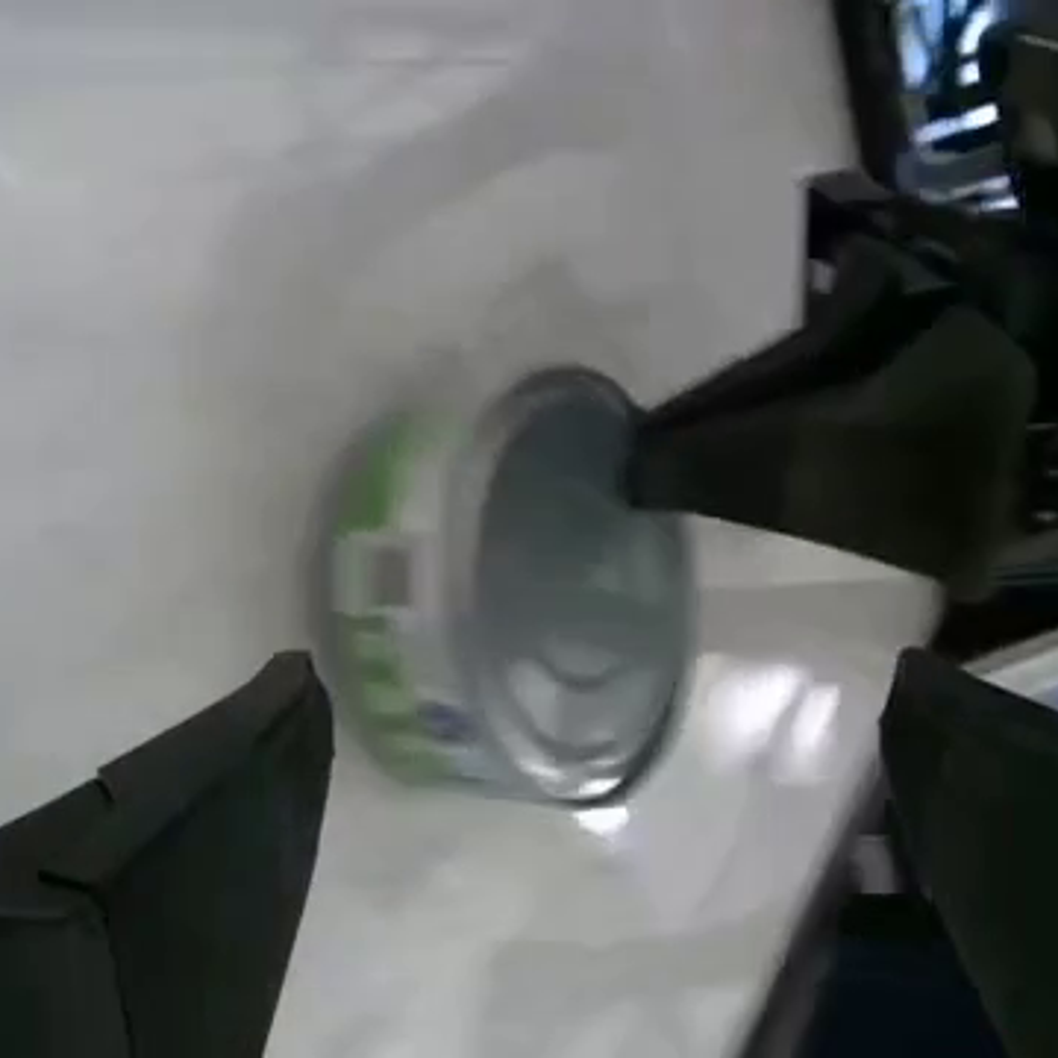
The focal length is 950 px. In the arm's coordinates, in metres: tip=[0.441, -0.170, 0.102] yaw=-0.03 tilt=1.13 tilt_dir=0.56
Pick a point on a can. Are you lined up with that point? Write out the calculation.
Can: at (504, 615)
Where the gripper would land if lowered straight down: (160, 706)
Error right in the image ≈ 0.050 m
Error up in the image ≈ 0.016 m
Image right, in the arm's axes = (cos(yaw), sin(yaw)) = (cos(-0.03), sin(-0.03)) = (1.000, -0.030)
Image up, in the arm's axes = (-sin(yaw), cos(yaw)) = (0.030, 1.000)
Move = error right × image right + error up × image up = 0.050 × (1.000, -0.030) + 0.016 × (0.030, 1.000) = (0.050, 0.015) m
New position = tip + move = (0.441, -0.170) + (0.050, 0.015) = (0.491, -0.155) m
Length of the move = √(0.050² + 0.015²) = 0.052 m
Lined up (within 0.02 m)? 0.052 ≥ 0.02, so no
